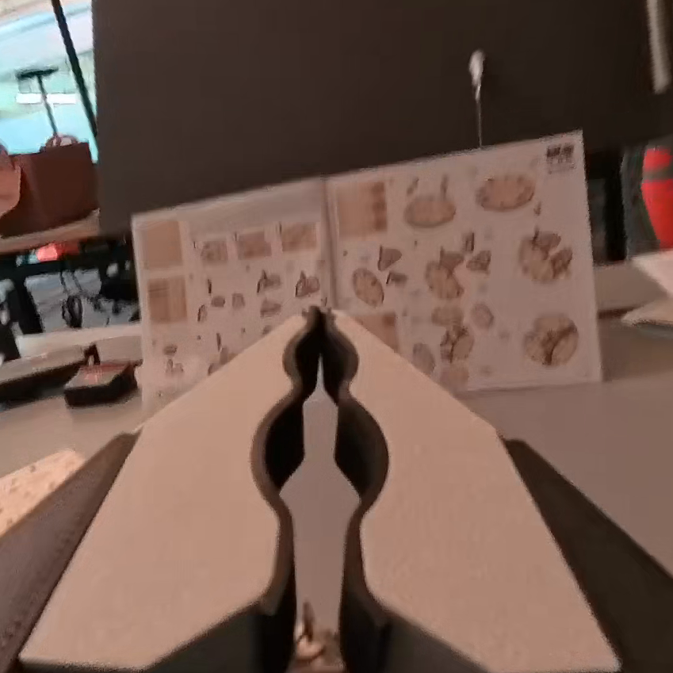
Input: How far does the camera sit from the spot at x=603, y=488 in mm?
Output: about 323 mm
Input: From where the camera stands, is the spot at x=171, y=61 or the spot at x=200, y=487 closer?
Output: the spot at x=200, y=487
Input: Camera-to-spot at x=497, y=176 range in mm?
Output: about 457 mm
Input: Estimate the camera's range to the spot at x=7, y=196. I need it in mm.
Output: about 2241 mm
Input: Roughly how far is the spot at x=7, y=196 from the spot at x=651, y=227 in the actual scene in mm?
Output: about 2355 mm
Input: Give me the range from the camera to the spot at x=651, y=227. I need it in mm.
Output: about 2472 mm
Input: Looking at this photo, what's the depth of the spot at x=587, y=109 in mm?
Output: about 458 mm
